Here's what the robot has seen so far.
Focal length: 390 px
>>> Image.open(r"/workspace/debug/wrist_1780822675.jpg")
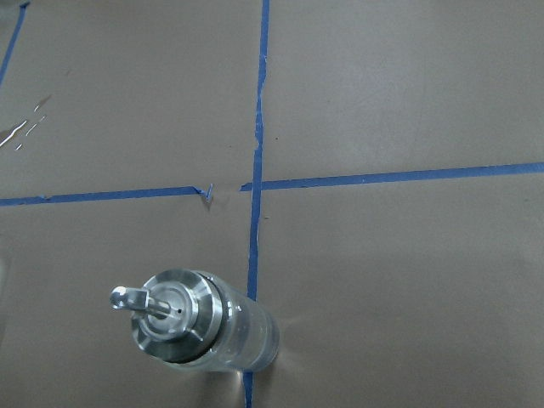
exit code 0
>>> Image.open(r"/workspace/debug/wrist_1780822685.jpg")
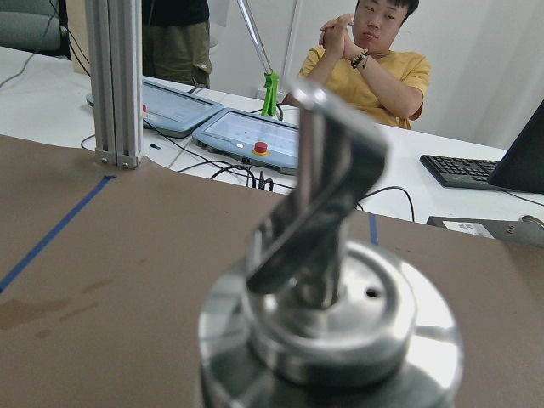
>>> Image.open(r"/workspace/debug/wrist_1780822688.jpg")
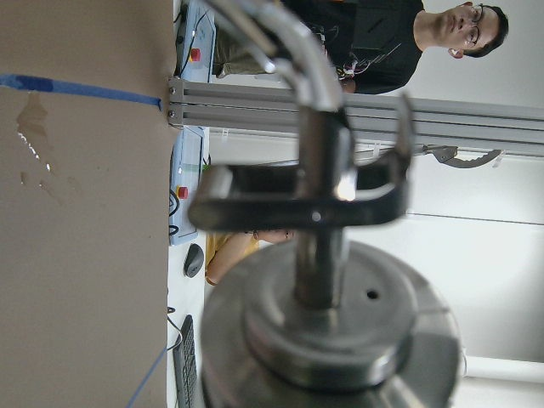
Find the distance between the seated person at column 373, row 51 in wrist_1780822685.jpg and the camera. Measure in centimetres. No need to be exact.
That's 147 cm.
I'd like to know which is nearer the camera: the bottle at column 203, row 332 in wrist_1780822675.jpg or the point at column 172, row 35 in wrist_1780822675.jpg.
The bottle at column 203, row 332 in wrist_1780822675.jpg, by the look of it.
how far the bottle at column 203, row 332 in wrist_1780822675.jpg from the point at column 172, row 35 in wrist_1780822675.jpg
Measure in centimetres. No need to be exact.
~45 cm
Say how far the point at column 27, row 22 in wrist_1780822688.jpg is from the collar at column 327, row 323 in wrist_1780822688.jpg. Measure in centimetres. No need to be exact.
Best guess: 30 cm.
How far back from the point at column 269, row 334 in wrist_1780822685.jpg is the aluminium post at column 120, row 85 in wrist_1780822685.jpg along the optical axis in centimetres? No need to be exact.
My estimate is 39 cm.
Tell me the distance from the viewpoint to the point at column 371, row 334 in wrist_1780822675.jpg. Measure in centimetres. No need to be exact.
I'd estimate 35 cm.
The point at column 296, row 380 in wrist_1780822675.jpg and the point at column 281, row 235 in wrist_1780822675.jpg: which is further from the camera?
The point at column 281, row 235 in wrist_1780822675.jpg.
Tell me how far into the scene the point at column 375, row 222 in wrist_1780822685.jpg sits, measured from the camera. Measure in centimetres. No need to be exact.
I'd say 60 cm.
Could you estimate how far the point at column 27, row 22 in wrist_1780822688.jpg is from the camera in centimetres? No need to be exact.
The point at column 27, row 22 in wrist_1780822688.jpg sits about 28 cm away.
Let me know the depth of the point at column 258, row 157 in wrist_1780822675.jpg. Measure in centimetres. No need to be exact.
44 cm, roughly.
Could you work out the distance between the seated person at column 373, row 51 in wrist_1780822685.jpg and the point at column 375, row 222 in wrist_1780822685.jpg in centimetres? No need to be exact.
I'd say 108 cm.
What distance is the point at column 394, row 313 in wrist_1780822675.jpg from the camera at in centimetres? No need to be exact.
35 cm from the camera.
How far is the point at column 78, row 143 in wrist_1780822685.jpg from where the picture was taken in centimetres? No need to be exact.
It's about 85 cm away.
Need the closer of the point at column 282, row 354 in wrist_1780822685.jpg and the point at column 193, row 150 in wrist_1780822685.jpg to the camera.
The point at column 282, row 354 in wrist_1780822685.jpg is in front.
